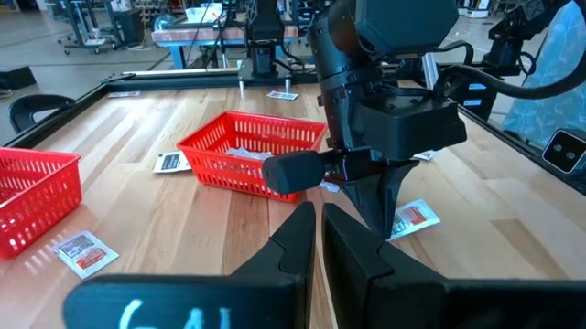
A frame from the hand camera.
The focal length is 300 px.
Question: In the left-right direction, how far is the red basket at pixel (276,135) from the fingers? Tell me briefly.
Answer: About 3.8 centimeters to the left, I think.

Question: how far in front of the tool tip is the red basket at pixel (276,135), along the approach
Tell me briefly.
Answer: 30.5 centimeters from the fingertips.

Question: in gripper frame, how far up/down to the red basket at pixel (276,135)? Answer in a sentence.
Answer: The up/down offset of the red basket at pixel (276,135) from the tool axis, in the tool frame, is 4.4 centimeters down.

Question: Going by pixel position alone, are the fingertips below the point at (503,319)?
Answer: No.

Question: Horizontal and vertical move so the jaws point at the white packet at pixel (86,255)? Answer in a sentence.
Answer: It needs 20.6 centimeters to the left and 11.7 centimeters down.

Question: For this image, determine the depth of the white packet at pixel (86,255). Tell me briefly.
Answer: 27.5 centimeters.

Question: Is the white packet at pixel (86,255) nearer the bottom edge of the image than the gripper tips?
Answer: Yes.

